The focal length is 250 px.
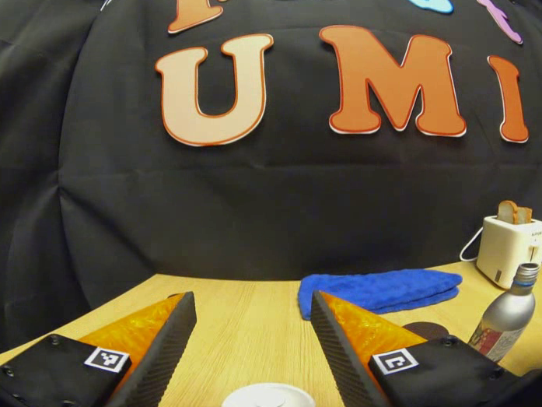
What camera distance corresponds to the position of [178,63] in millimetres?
515

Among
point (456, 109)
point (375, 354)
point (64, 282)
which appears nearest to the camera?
point (375, 354)

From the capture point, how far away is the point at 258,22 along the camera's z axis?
0.476 m

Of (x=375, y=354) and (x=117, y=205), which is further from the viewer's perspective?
(x=117, y=205)

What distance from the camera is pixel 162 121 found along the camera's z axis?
21.55 inches

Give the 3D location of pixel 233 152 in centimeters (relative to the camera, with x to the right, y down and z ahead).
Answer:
(-8.4, -13.2, 54.9)

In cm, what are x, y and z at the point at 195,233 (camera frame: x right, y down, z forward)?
(-18.7, 8.8, 59.7)

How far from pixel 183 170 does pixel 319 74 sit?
413 millimetres

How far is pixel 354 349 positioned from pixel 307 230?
48.7 cm

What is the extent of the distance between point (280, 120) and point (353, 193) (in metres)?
0.246

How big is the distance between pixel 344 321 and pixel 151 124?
24.81 inches

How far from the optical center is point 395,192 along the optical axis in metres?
0.521

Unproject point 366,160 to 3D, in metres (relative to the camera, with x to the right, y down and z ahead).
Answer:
(0.213, -0.104, 0.515)

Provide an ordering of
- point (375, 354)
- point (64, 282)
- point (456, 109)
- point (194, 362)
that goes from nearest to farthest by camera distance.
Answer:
point (375, 354) < point (194, 362) < point (456, 109) < point (64, 282)

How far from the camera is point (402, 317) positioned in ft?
1.209

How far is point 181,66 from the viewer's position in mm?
516

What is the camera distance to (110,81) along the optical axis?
52.5cm

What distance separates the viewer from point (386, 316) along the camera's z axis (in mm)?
388

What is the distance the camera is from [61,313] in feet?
1.506

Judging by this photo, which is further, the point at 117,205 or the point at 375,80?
the point at 117,205

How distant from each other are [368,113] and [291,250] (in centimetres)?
39.9

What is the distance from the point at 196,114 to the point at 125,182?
275 millimetres

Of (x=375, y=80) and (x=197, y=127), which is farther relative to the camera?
(x=197, y=127)
